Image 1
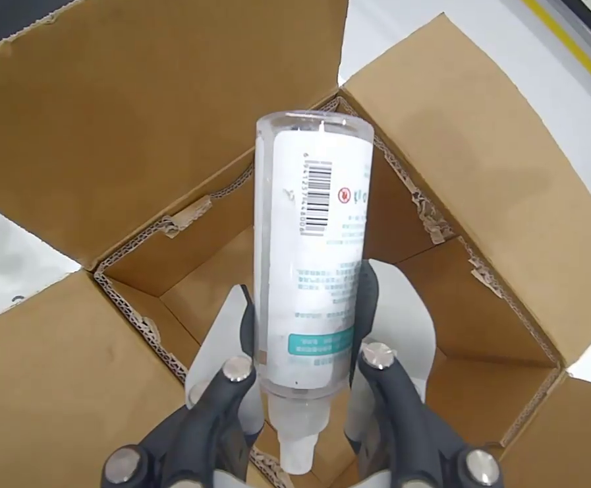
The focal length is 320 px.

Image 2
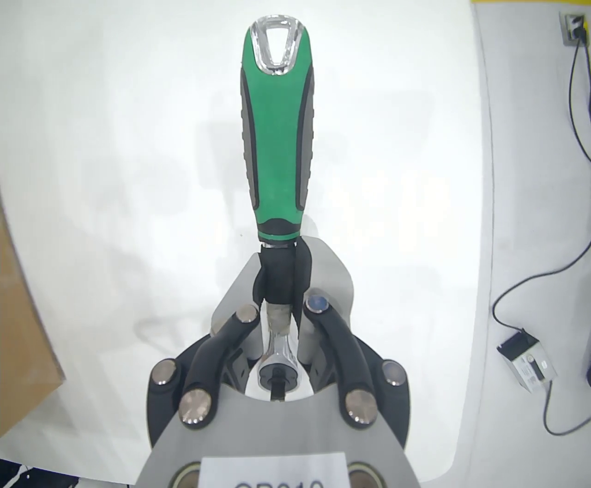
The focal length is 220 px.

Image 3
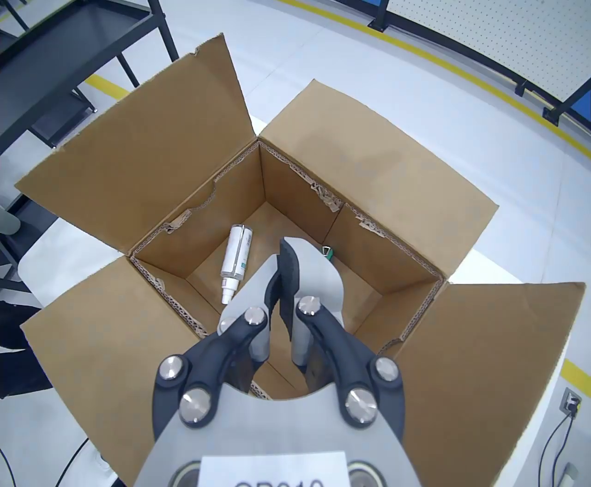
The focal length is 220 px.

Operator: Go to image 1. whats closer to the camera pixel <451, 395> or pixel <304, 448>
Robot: pixel <304, 448>
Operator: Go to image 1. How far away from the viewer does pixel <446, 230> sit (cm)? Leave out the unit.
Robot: 26.3
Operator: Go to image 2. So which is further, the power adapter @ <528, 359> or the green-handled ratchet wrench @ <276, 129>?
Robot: power adapter
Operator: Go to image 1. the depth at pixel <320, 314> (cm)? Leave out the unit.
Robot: 9.6
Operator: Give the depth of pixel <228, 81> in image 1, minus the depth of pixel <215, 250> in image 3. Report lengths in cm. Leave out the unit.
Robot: -23.2
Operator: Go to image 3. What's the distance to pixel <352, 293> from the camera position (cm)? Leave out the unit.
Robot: 39.5
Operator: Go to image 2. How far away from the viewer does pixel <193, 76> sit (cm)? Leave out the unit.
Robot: 13.5
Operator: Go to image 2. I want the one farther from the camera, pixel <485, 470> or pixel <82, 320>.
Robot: pixel <485, 470>
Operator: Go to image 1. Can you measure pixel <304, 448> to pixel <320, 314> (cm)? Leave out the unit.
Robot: 5.7
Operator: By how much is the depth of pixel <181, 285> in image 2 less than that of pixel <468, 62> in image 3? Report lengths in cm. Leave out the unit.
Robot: 141.7
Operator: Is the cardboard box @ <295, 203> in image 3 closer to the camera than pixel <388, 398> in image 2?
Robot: no
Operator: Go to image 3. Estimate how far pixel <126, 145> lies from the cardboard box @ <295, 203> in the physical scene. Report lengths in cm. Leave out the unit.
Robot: 23.3
